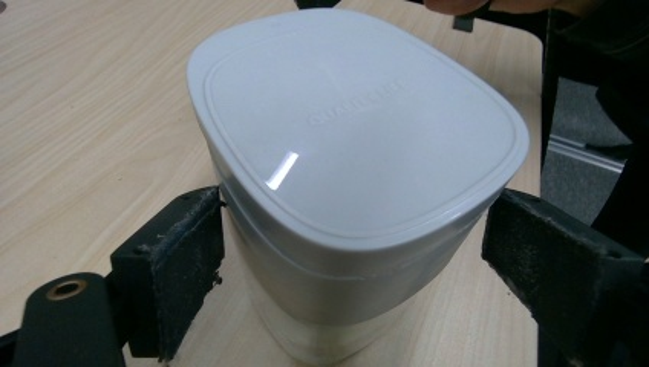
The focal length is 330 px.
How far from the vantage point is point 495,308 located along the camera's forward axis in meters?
0.170

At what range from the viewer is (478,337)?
0.161 metres

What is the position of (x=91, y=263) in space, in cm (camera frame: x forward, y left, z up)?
(17.1, 12.1, -4.2)

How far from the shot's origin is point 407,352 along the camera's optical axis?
155mm

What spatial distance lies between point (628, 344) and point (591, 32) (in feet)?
0.803

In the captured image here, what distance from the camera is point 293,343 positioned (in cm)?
14.5

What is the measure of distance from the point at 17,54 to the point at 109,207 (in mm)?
199

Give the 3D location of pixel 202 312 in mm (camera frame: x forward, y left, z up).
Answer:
(159, 59, -62)

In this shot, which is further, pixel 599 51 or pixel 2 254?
pixel 599 51

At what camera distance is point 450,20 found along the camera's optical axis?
0.367 metres

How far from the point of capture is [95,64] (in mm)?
275

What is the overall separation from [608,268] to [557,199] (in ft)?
3.952

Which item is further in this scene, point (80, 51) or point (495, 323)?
point (80, 51)

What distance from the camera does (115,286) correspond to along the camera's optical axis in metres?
0.060

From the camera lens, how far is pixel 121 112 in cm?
24.2

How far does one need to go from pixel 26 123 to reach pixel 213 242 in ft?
0.775

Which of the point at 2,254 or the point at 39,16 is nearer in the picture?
the point at 2,254

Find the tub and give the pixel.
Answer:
[337, 153]
